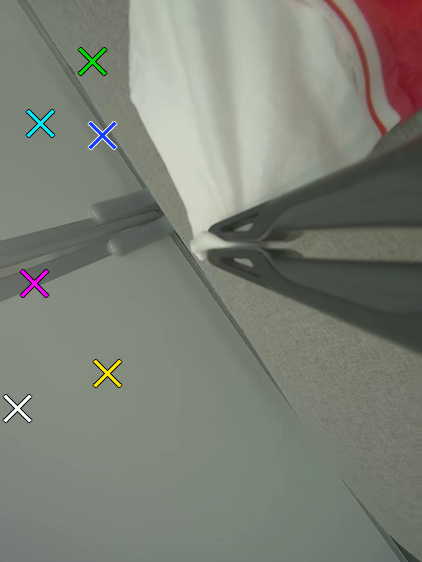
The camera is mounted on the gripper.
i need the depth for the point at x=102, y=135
23.3 inches or so.
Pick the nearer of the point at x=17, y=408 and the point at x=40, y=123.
Closer: the point at x=17, y=408
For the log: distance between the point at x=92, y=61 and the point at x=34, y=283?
Around 12.1 inches, point to point.
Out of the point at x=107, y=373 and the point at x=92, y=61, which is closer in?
The point at x=92, y=61, I think.
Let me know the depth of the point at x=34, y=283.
It's roughly 16.1 inches from the lens.
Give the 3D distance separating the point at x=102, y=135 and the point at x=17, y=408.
Somewhere around 21.1 inches.
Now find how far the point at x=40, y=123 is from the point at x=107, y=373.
18.5 inches or so.
